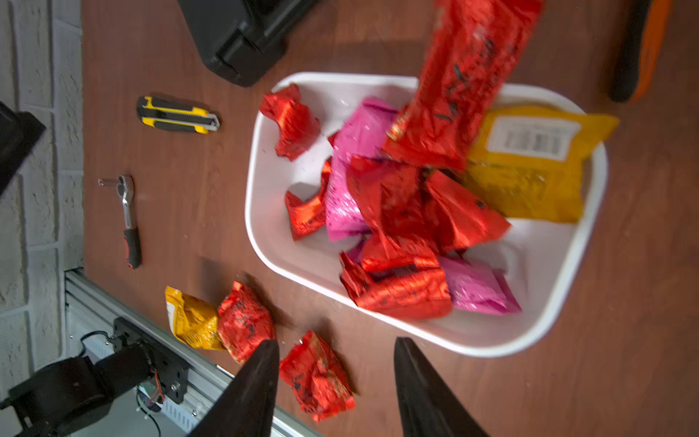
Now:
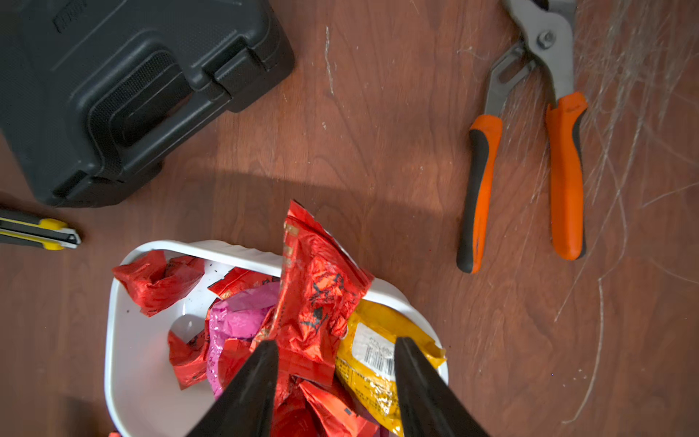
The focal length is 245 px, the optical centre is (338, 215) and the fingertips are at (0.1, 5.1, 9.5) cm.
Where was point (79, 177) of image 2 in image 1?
[234, 37]
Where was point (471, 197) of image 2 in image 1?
[641, 8]
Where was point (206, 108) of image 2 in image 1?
out of view
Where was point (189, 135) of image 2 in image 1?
[313, 3]
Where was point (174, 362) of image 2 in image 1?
[294, 211]
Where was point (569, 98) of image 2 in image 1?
out of view
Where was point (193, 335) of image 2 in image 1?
[308, 195]
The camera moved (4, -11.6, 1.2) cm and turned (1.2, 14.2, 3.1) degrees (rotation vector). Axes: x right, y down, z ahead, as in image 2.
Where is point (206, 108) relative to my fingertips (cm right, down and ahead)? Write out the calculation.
Match in image 1: out of view, so can't triangulate
Estimated depth ≈ 18.9 cm
Right of the camera ≈ -10.1 cm
Down from the camera ≈ -7.7 cm
From the fingertips = (right, down, depth) - fingertips = (-10.1, -7.7, 18.9) - (0.1, 5.1, 9.5) = (-10.2, -12.8, 9.4) cm
Between the fingers? no
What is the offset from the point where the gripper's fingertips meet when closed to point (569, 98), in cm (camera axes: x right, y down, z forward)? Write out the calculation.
Match in image 1: out of view, so can't triangulate
Estimated depth ≈ 17.2 cm
Right of the camera ≈ 16.3 cm
Down from the camera ≈ -7.6 cm
From the fingertips = (right, down, depth) - fingertips = (16.3, -7.6, 17.2) - (0.1, 5.1, 9.5) = (16.2, -12.7, 7.7) cm
Between the fingers? no
